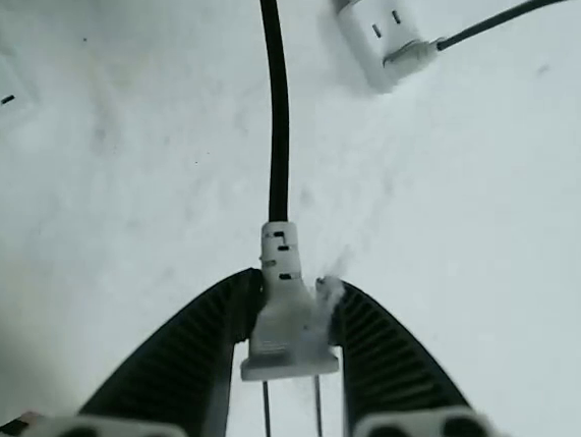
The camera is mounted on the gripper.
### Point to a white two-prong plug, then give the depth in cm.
(284, 324), 11.9 centimetres

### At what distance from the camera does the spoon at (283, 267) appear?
There isn't a spoon in this view.

